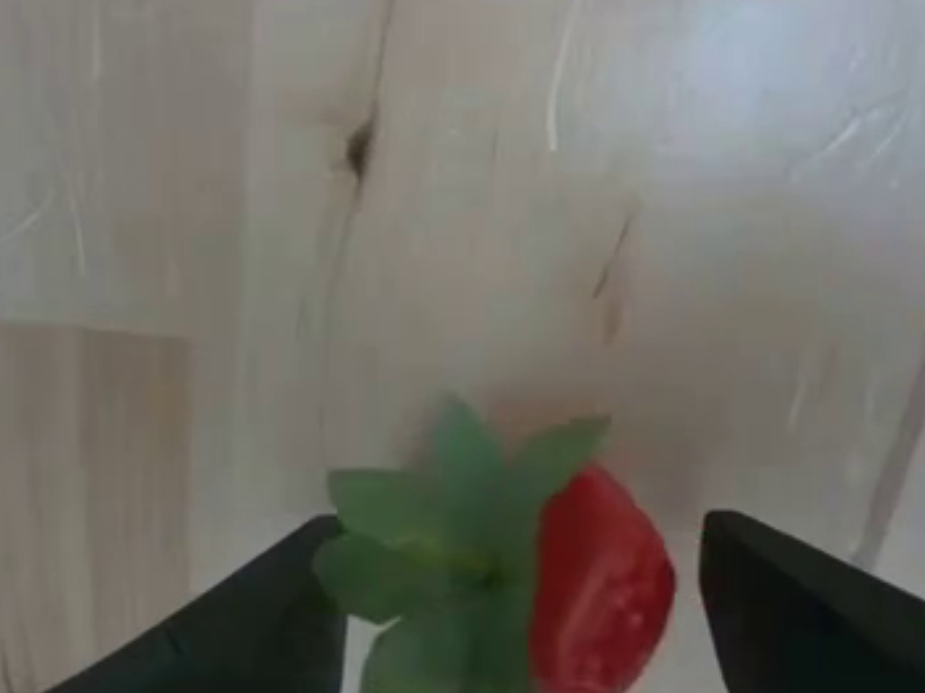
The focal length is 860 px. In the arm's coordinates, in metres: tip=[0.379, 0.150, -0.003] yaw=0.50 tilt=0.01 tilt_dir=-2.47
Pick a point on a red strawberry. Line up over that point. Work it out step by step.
Red strawberry: at (604, 562)
Spot straight below the gripper: (528, 543)
Gap right in the image ~ 0.006 m
Gap up in the image ~ 0.006 m (measured in the arm's xy plane; from this camera angle, the point appears below the landing spot)
Image right, in the arm's axes = (cos(yaw), sin(yaw)) = (cos(0.50), sin(0.50)) = (0.878, 0.479)
Image up, in the arm's axes = (-sin(yaw), cos(yaw)) = (-0.479, 0.878)
Move = gap right * image right + gap up * image up = 0.006 * (0.878, 0.479) + 0.006 * (-0.479, 0.878) = (0.002, 0.008) m
Goal = tip + move = (0.379, 0.150) + (0.002, 0.008) = (0.381, 0.158) m
Distance to move = sqrt(0.002**2 + 0.008**2) = 0.008 m
Lined up before moving (within 0.02 m)? 0.008 < 0.02, so yes
